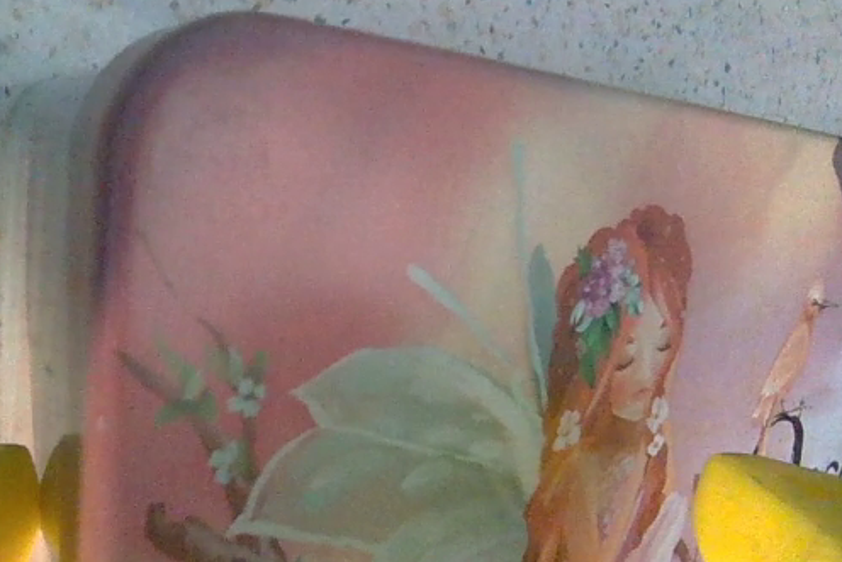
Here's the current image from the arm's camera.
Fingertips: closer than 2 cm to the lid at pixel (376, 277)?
no
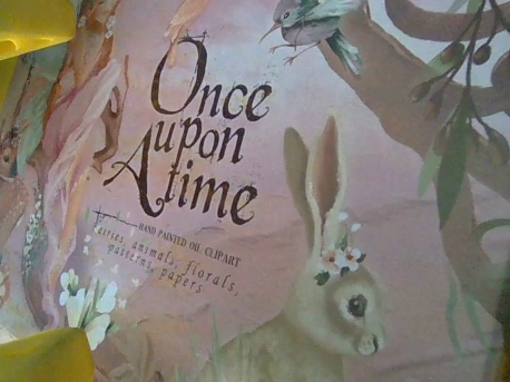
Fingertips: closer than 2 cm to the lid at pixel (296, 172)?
no
